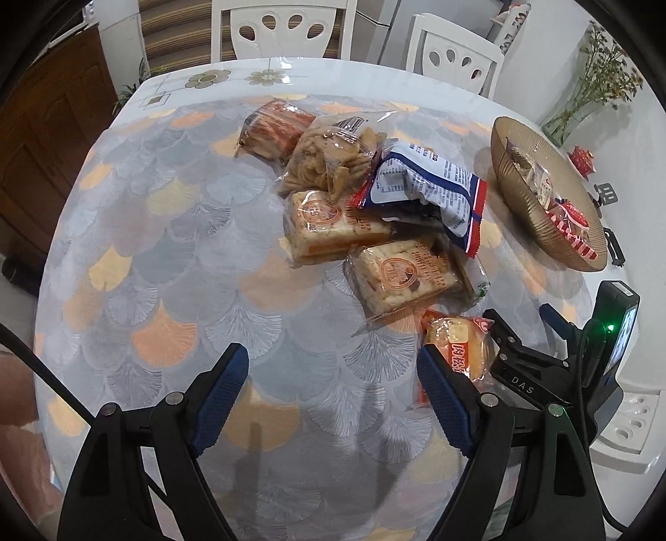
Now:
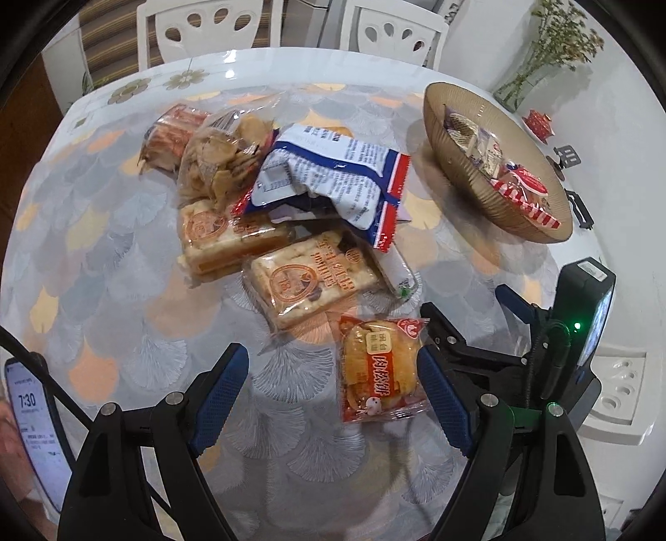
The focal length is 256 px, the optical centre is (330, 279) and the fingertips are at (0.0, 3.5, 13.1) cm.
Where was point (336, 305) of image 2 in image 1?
[422, 300]
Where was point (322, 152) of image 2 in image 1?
[426, 168]
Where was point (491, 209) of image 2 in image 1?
[543, 236]
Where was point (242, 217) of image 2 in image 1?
[355, 211]
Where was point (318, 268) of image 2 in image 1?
[417, 264]
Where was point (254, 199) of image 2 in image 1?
[372, 197]
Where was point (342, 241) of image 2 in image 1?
[434, 245]
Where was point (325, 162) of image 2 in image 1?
[430, 176]
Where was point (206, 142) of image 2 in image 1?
[328, 139]
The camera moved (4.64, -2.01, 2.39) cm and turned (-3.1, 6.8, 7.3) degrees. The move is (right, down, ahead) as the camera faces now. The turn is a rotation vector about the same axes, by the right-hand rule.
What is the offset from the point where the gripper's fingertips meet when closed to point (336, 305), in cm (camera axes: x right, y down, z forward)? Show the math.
Match in image 1: (422, 300)
Lens distortion: too large to triangulate
Depth ≈ 18.4 cm
Right of the camera = (x − centre x) × depth ÷ focal length = (336 − 330) × 18.4 ÷ 256 = 0.4 cm
Down from the camera = (y − centre y) × depth ÷ focal length = (305 − 279) × 18.4 ÷ 256 = 1.9 cm
Offset = (right, down, depth) − fingertips = (0.4, 1.9, 18.4) − (0.0, 3.5, 13.1) = (0.4, -1.6, 5.3) cm
Would closing now pinch that exact spot? no
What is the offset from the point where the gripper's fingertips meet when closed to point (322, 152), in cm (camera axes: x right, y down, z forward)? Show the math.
Match in image 1: (426, 168)
Lens distortion: too large to triangulate
Depth ≈ 14.9 cm
Right of the camera ≈ -0.5 cm
Down from the camera ≈ -8.1 cm
Offset = (right, down, depth) − fingertips = (-0.5, -8.1, 14.9) − (0.0, 3.5, 13.1) = (-0.5, -11.6, 1.8) cm
Would closing now pinch that exact spot? no
